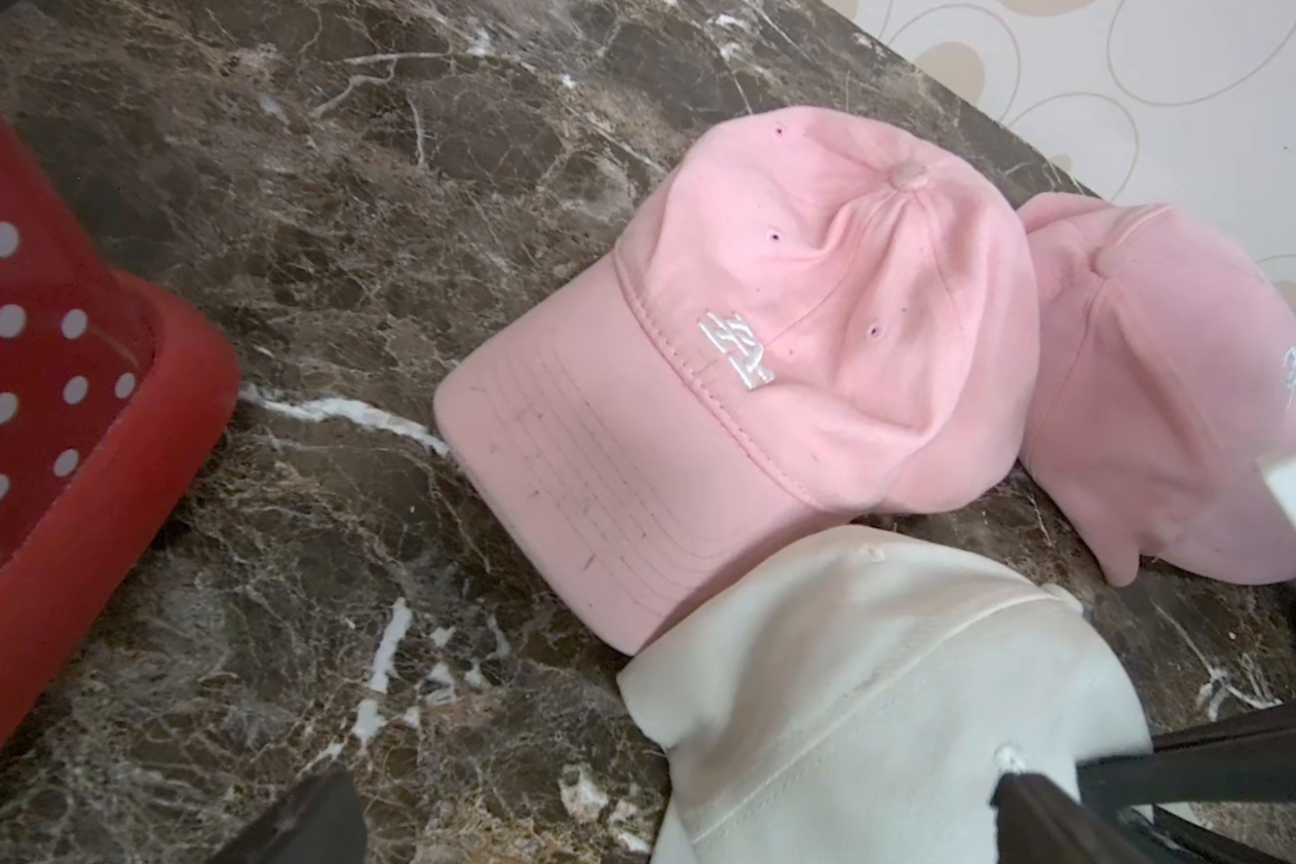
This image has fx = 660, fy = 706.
Operator: Using the cream-white cap lettered COLORADO as the origin, is the tagged cap located at [774, 376] up or down along the image's vertical axis?
(A) down
(B) up
Robot: B
Operator: Based on the image, is the tagged cap located at [774, 376] more than 6 cm across?
(A) Yes
(B) No
Robot: A
